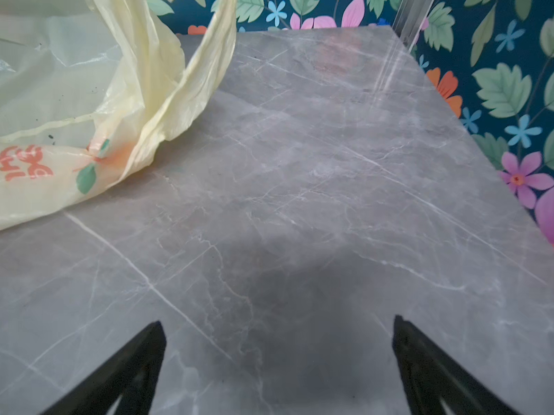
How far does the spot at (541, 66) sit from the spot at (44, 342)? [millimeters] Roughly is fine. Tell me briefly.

I get 477 millimetres.

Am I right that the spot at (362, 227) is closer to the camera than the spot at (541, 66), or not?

yes

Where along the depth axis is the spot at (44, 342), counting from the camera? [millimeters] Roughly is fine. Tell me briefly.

152 millimetres.

